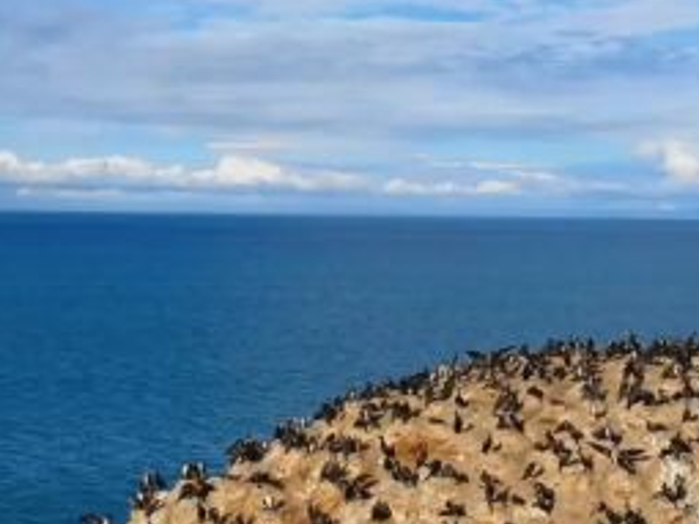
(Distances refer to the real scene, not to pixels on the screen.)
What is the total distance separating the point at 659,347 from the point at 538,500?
1369 cm

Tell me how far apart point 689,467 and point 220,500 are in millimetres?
13095

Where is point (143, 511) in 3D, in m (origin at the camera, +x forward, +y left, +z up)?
(41.52, 5.83, -7.11)

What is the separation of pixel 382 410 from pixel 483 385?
350cm

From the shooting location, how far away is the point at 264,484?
40118mm

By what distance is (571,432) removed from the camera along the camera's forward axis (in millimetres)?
41043

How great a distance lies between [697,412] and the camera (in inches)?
1694

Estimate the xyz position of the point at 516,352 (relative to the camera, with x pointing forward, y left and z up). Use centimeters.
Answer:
(5120, -597, -324)

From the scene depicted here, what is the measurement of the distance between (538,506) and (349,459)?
230 inches

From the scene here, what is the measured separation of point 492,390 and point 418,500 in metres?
6.97

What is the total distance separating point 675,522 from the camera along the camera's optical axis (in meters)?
38.6

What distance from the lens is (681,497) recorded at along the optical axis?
3939cm

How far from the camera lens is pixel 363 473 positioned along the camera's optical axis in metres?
39.7

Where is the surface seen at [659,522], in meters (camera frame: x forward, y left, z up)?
(38.59, -8.37, -7.05)

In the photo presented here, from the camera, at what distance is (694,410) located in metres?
43.4

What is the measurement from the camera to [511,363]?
156ft

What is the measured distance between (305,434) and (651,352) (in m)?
13.3

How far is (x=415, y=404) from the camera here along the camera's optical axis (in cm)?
4392
